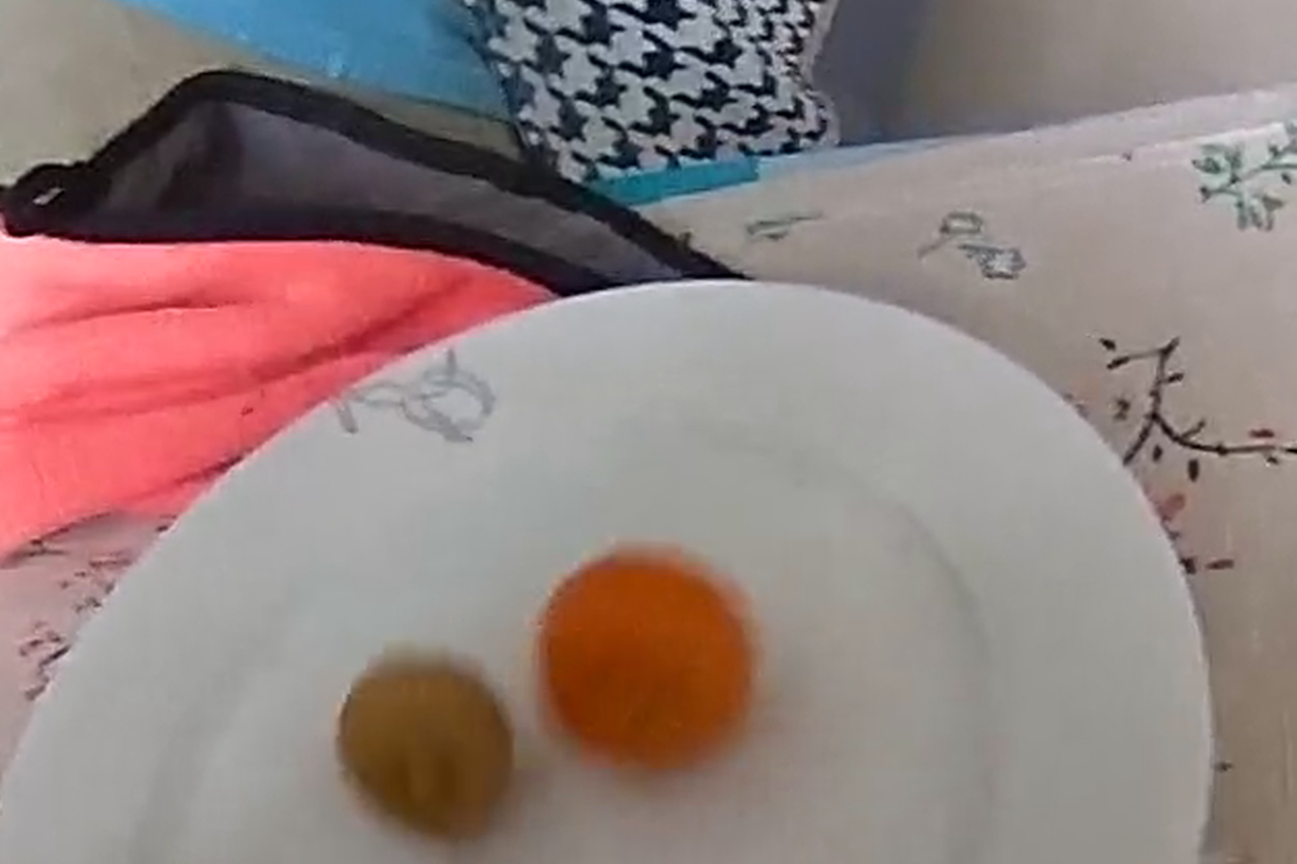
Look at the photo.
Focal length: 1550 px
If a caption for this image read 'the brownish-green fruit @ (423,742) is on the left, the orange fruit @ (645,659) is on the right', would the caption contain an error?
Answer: no
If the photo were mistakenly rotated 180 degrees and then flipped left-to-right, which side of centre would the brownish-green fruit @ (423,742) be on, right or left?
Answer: left
